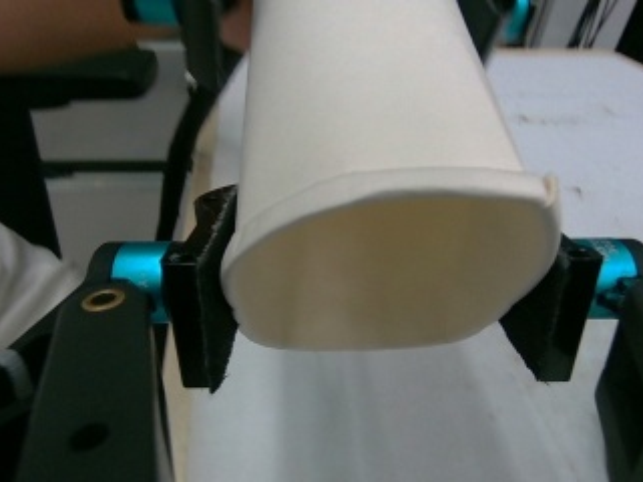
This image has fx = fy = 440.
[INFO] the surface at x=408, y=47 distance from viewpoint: 3.3 in
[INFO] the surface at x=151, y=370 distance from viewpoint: 2.4 in
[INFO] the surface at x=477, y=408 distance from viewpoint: 7.0 in
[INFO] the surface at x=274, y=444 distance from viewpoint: 6.5 in
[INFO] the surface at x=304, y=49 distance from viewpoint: 3.5 in
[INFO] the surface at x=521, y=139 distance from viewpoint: 14.6 in
